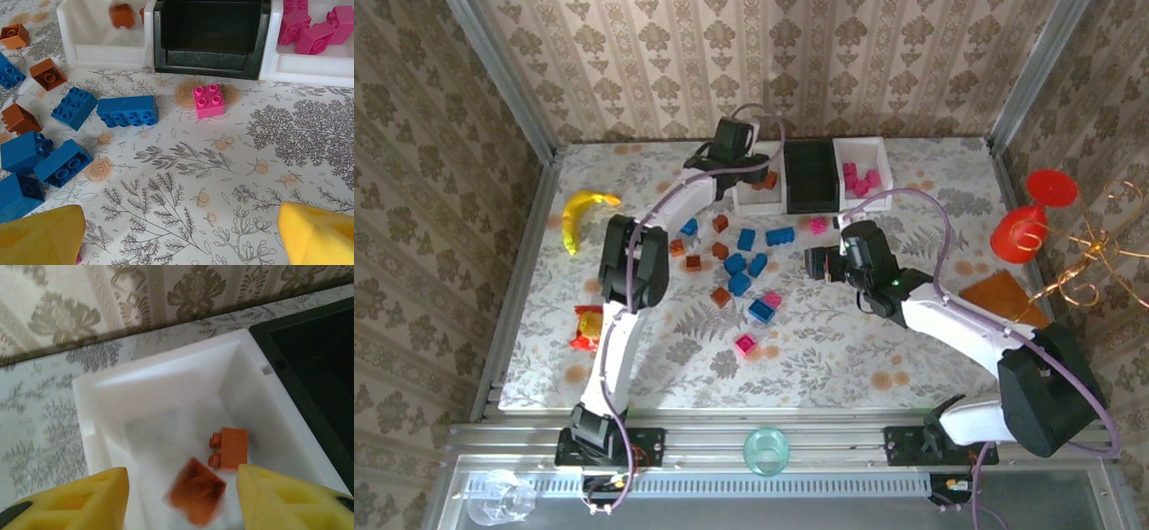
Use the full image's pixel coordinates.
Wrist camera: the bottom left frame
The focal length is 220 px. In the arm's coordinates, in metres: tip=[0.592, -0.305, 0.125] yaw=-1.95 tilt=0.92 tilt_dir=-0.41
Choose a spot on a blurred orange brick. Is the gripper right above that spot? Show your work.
Blurred orange brick: at (196, 490)
Spot straight below the gripper: (179, 488)
Error right in the image ≈ 0.012 m
Error up in the image ≈ -0.002 m
Image right, in the arm's axes = (cos(yaw), sin(yaw)) = (cos(-1.95), sin(-1.95)) = (-0.370, -0.929)
Image up, in the arm's axes = (-sin(yaw), cos(yaw)) = (0.929, -0.370)
Move = error right × image right + error up × image up = 0.012 × (-0.370, -0.929) + (-0.002) × (0.929, -0.370) = (-0.006, -0.010) m
Target = tip + move = (0.592, -0.305) + (-0.006, -0.010) = (0.586, -0.315) m
Length of the move = √((-0.006)² + (-0.010)²) = 0.012 m
Lined up (within 0.02 m)? 0.012 < 0.02, so yes
